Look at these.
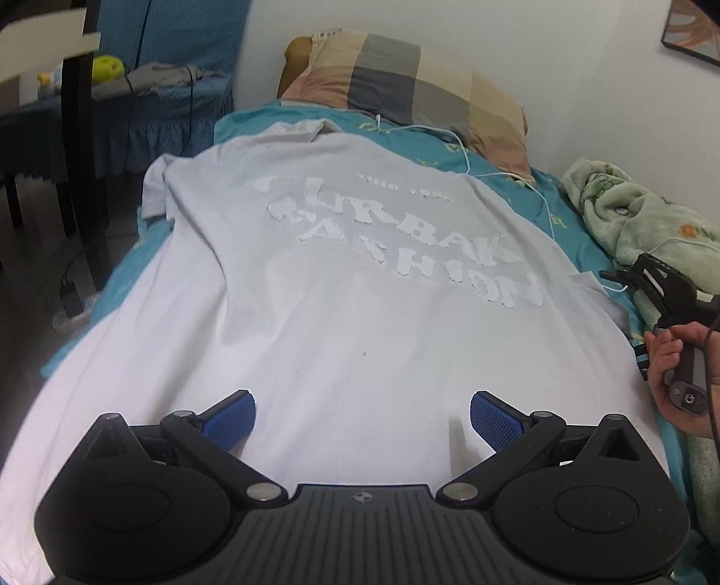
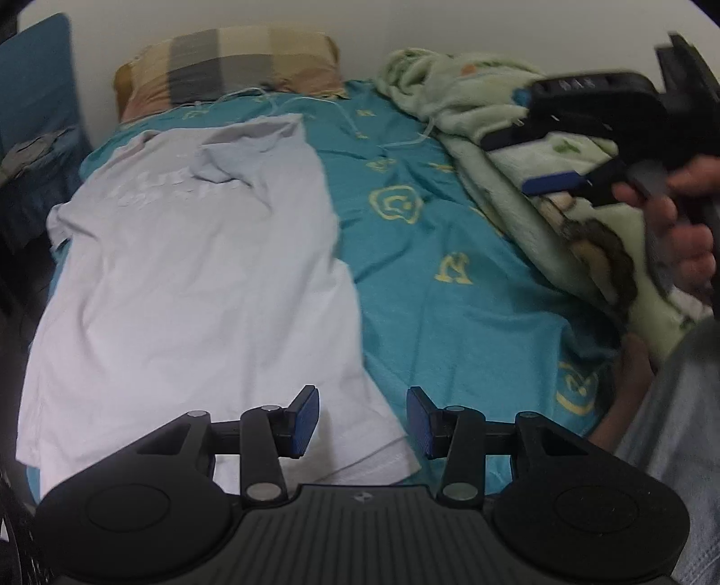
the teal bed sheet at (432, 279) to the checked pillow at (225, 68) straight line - 96.1 cm
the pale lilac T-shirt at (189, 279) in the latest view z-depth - 28.4 cm
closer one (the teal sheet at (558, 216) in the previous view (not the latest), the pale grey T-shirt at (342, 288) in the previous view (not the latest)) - the pale grey T-shirt
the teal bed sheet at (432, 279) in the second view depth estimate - 33.2 cm
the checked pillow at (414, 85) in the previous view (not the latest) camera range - 74.6 cm
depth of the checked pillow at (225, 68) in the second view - 75.6 cm
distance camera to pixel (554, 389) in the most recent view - 26.0 cm
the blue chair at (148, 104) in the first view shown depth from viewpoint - 55.9 cm
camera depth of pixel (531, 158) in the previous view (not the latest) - 114.7 cm
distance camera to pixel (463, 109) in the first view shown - 78.2 cm
